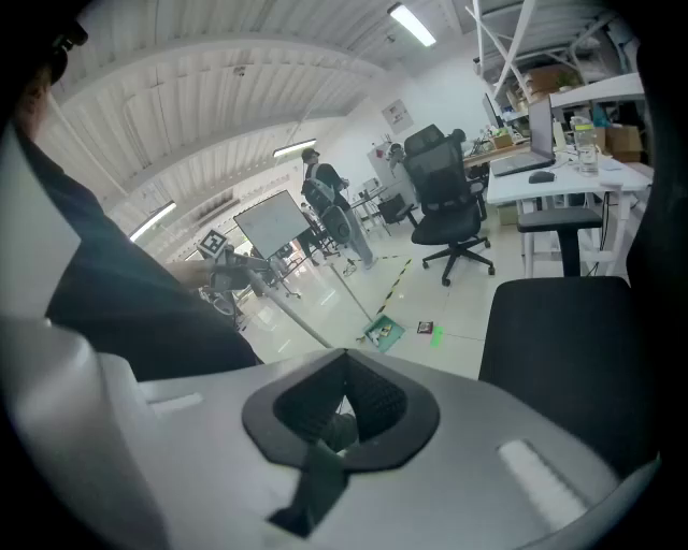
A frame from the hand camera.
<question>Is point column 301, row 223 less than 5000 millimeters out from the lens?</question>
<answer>yes</answer>
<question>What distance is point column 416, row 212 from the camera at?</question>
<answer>approximately 298.5 centimeters</answer>
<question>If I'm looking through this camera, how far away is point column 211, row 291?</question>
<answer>approximately 32.9 centimeters</answer>
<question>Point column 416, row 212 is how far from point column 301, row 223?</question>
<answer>approximately 227.2 centimeters</answer>
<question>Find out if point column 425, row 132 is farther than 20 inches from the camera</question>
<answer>yes</answer>
